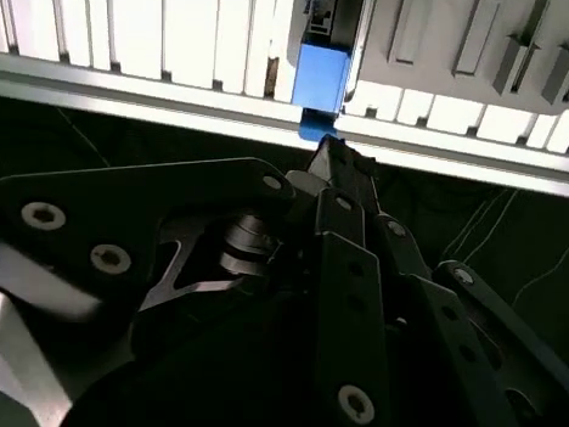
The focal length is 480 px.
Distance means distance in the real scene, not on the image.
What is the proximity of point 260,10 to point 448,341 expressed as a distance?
0.302m

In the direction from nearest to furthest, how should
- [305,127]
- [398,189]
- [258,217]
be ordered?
[258,217] < [305,127] < [398,189]

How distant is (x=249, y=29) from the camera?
344 millimetres

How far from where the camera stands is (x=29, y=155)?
4.655ft

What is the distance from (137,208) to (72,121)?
1398mm

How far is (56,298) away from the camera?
0.070m

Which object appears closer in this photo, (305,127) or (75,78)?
(305,127)

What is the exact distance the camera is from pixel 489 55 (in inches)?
12.51

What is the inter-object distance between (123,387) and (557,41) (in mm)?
351

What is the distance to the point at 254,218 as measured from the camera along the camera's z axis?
110mm

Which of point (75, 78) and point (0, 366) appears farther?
point (75, 78)

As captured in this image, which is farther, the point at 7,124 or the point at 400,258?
the point at 7,124

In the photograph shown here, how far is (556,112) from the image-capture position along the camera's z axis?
34.3 centimetres

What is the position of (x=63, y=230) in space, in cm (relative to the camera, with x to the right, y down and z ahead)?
(-3.4, 0.3, 7.4)

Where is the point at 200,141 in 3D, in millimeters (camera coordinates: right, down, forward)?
(-233, -198, 1332)

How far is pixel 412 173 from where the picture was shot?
1.329m

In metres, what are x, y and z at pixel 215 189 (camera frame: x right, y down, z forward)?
(-0.014, -0.005, 0.102)

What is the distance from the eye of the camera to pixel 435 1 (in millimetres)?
307

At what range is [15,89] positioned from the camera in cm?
38.5

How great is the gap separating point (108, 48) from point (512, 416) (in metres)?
0.366

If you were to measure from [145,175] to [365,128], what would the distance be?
0.984 ft

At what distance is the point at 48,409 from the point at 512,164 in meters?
0.387

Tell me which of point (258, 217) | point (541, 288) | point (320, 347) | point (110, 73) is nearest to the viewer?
point (320, 347)
